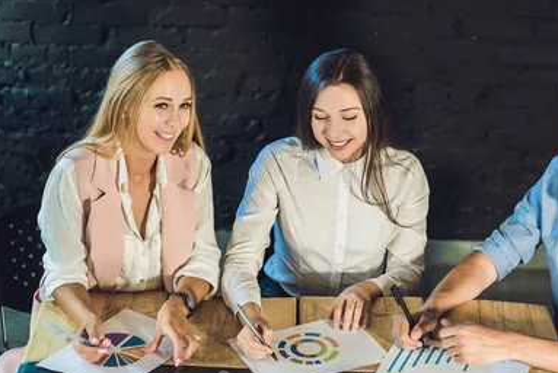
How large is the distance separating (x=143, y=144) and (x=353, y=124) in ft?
1.90

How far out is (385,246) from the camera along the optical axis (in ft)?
9.03

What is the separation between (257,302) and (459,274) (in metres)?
0.55

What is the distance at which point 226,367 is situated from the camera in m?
2.00

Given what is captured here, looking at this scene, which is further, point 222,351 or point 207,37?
point 207,37

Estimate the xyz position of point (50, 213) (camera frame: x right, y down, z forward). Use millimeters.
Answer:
(-591, 70, 2407)

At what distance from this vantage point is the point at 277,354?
206 cm

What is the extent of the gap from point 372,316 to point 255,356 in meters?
0.36

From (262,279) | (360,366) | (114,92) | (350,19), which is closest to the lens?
(360,366)

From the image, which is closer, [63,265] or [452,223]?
[63,265]

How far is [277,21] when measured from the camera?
3.65 m

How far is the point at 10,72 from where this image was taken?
3822 millimetres

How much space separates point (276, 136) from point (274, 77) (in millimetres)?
255

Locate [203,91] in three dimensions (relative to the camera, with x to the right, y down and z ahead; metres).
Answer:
(-0.31, -0.40, 3.81)

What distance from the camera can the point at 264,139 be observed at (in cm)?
387

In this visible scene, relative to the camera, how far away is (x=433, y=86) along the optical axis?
373 cm

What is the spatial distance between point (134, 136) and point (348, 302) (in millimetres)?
748

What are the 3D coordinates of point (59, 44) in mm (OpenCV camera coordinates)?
(-887, -574, 3759)

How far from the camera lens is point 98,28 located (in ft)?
12.2

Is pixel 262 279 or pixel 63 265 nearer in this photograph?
pixel 63 265

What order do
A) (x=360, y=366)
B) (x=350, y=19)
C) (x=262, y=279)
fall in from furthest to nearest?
(x=350, y=19), (x=262, y=279), (x=360, y=366)

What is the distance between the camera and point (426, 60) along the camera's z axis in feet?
12.1

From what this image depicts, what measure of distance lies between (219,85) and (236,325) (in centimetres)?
177
